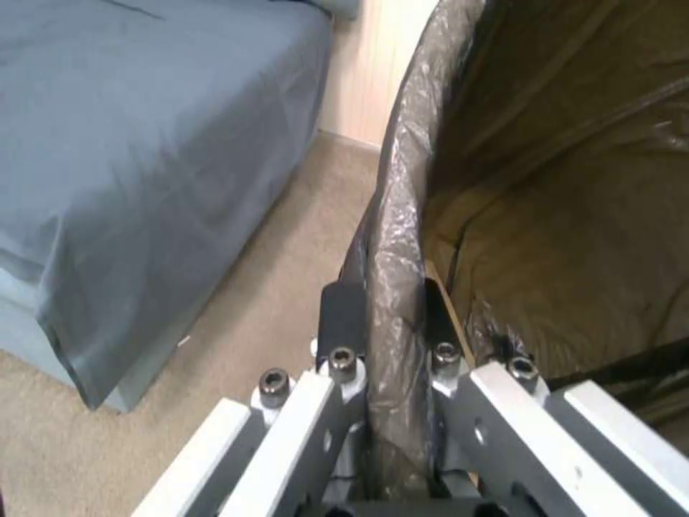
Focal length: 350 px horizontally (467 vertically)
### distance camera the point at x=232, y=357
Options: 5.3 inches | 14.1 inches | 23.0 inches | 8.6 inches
23.0 inches

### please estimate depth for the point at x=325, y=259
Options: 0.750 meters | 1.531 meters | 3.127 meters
0.750 meters

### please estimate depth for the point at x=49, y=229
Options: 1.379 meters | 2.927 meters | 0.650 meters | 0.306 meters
0.306 meters

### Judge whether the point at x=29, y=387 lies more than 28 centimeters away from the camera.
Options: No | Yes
Yes

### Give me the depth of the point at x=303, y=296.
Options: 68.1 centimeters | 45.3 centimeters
68.1 centimeters

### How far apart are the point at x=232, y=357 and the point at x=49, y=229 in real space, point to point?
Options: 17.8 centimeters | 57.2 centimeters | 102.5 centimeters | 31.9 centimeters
31.9 centimeters

